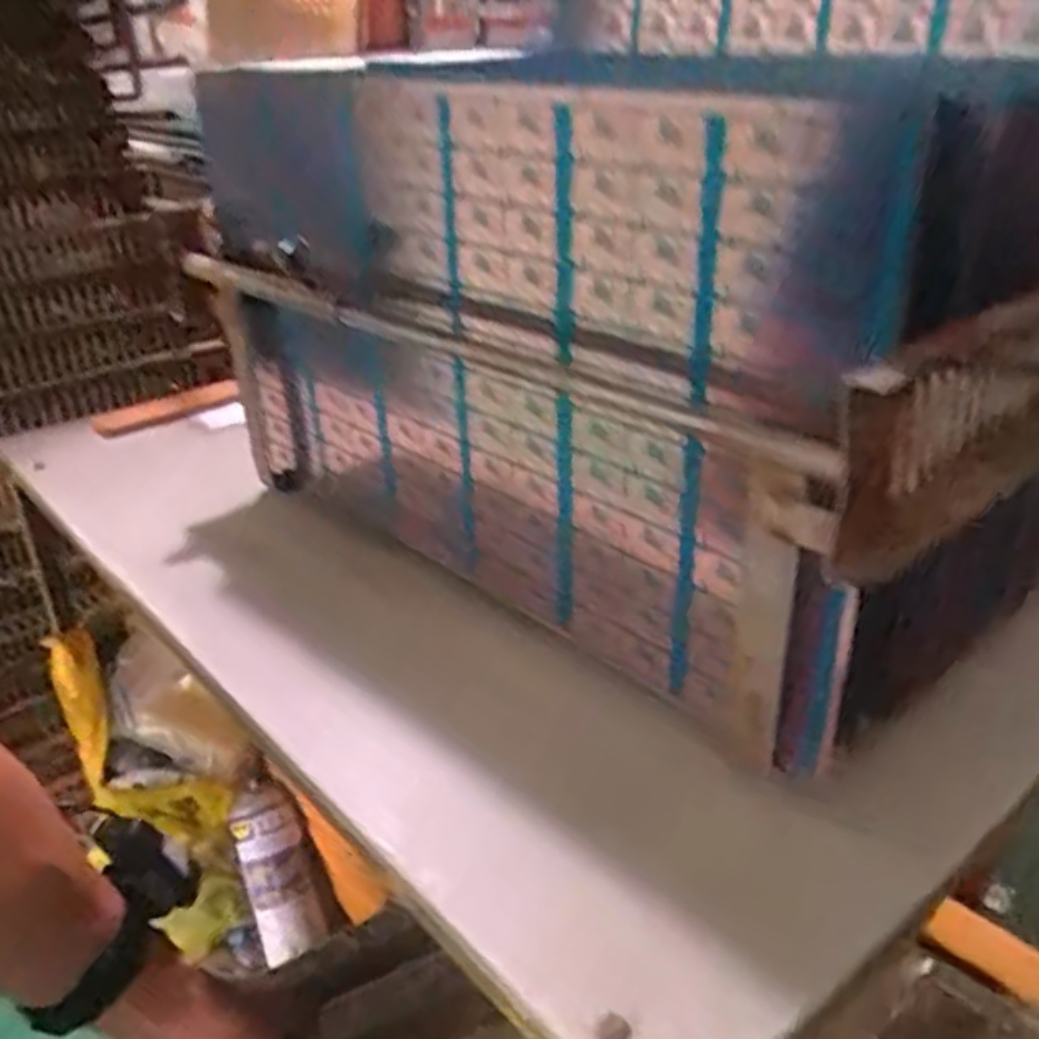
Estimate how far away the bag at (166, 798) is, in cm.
95.9
